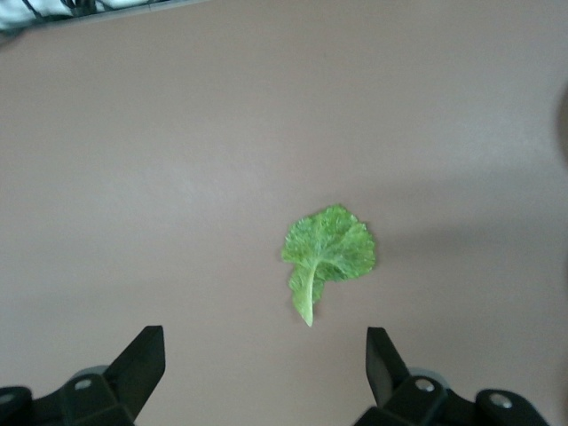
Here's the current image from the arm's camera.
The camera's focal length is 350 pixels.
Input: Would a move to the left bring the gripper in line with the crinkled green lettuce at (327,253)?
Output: no
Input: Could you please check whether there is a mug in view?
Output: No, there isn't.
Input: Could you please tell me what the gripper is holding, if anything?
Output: Nothing
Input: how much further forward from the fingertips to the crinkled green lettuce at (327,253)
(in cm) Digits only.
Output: 33
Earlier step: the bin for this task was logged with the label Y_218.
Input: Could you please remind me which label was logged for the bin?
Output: The bin was logged with the label Y_218.
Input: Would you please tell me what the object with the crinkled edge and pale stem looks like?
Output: It looks like a green lettuce leaf.
